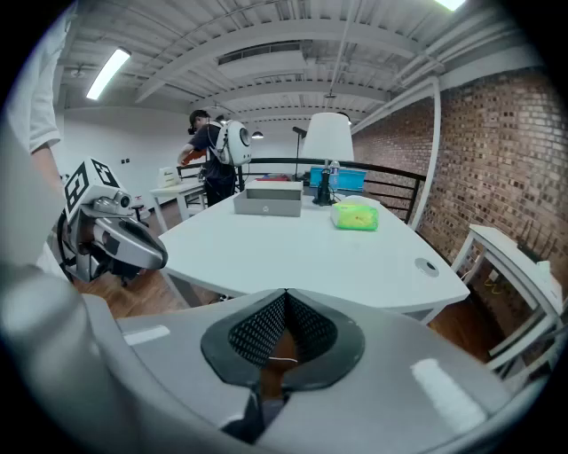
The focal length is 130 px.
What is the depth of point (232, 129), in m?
1.044
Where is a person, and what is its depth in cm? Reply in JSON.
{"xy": [213, 164], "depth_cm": 117.6}
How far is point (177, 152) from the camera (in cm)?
298.9
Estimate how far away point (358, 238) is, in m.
0.335
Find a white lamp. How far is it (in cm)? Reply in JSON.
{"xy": [328, 137], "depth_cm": 42.1}
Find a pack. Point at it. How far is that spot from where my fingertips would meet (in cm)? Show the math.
Where the fingertips would meet: at (277, 286), depth ≈ 10.7 cm
Pack: at (357, 215), depth ≈ 35.9 cm
Ahead = object depth - fingertip depth = 35.9 - 10.7 = 25.2 cm
Right of the fingertips ≈ 21.3 cm
Down from the fingertips ≈ -7.4 cm
Total distance = √(ahead² + right² + down²) = √(25.2² + 21.3² + (-7.4)²) = 33.8 cm
